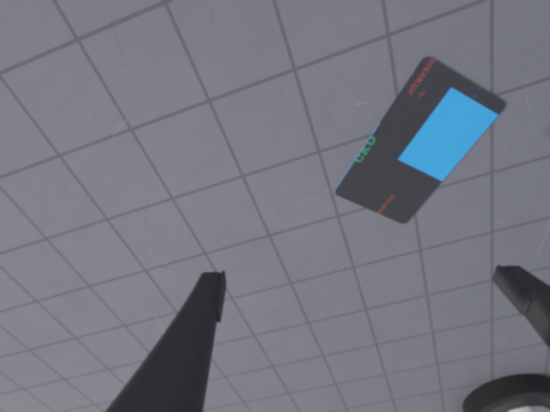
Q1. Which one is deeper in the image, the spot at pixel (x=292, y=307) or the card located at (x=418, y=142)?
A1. The spot at pixel (x=292, y=307).

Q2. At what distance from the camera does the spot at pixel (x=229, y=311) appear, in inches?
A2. About 10.2 in.

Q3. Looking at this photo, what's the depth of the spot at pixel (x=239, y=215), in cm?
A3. About 21.2 cm.

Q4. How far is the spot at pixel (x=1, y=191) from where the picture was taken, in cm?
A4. About 20.1 cm.

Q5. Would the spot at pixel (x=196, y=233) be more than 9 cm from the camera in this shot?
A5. Yes.

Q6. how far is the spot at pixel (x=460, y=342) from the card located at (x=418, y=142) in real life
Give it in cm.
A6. About 19.5 cm.

